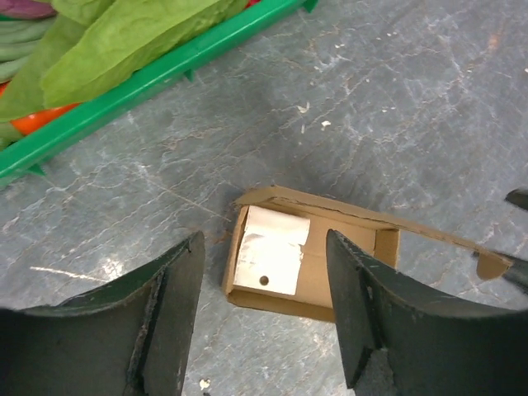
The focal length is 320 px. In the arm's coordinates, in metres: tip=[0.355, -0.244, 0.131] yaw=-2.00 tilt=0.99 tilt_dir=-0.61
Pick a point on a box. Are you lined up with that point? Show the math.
Box: at (325, 218)
Spot straight below the gripper: (228, 236)
Error right in the image ≈ 0.085 m
Error up in the image ≈ 0.016 m
Image right, in the arm's axes = (cos(yaw), sin(yaw)) = (cos(-2.00), sin(-2.00)) = (-0.416, -0.909)
Image up, in the arm's axes = (-sin(yaw), cos(yaw)) = (0.909, -0.416)
Move = error right · image right + error up · image up = 0.085 · (-0.416, -0.909) + 0.016 · (0.909, -0.416) = (-0.021, -0.084) m
New position = tip + move = (0.355, -0.244) + (-0.021, -0.084) = (0.334, -0.328) m
Distance to move = √((-0.021)² + (-0.084)²) = 0.087 m
Lined up (within 0.02 m)? 0.087 ≥ 0.02, so no
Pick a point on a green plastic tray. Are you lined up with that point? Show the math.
Green plastic tray: at (21, 158)
Spot straight below the gripper: (228, 236)
Error right in the image ≈ -0.121 m
Error up in the image ≈ 0.044 m
Image right, in the arm's axes = (cos(yaw), sin(yaw)) = (cos(-2.00), sin(-2.00)) = (-0.416, -0.909)
Image up, in the arm's axes = (-sin(yaw), cos(yaw)) = (0.909, -0.416)
Move = error right · image right + error up · image up = -0.121 · (-0.416, -0.909) + 0.044 · (0.909, -0.416) = (0.090, 0.092) m
New position = tip + move = (0.355, -0.244) + (0.090, 0.092) = (0.445, -0.152) m
Distance to move = √(0.090² + 0.092²) = 0.129 m
Lined up (within 0.02 m)? 0.129 ≥ 0.02, so no
